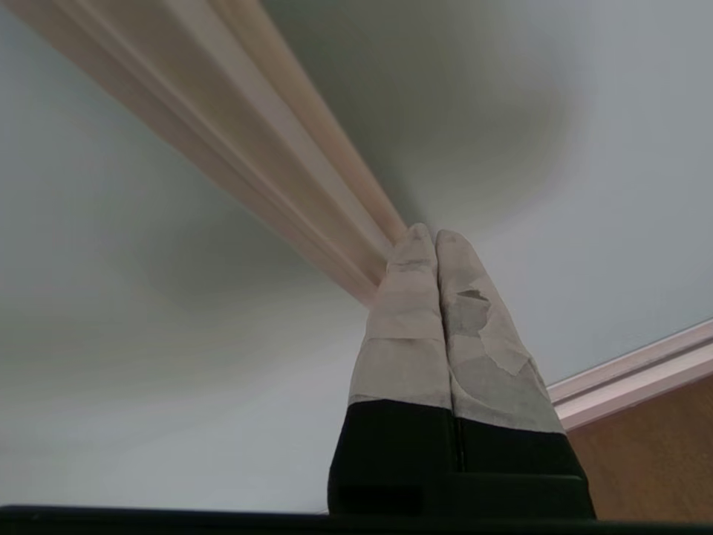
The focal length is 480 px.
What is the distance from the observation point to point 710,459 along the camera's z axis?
2.029 ft

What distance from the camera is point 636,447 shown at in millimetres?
644

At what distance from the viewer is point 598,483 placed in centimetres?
64.1

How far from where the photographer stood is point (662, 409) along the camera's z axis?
25.66 inches

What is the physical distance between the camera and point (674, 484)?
61.7 cm

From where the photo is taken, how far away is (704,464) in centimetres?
61.8

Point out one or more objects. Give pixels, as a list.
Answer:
- pale frame bar (266, 141)

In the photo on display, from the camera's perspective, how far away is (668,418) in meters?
0.65
